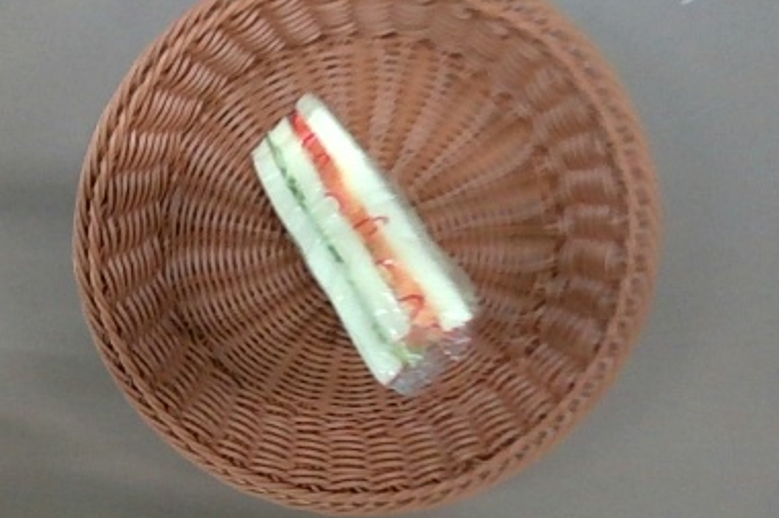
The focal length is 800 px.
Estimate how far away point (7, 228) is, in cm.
46.0
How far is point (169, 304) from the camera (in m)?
0.46
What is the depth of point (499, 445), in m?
0.43
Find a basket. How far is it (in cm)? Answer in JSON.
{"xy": [179, 322], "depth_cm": 45.9}
